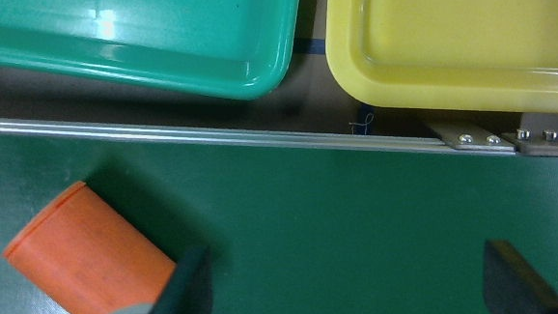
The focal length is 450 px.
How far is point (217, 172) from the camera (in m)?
0.23
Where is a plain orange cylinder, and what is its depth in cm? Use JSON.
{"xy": [78, 249], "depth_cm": 21.5}
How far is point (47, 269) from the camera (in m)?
0.21
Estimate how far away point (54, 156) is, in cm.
22.8
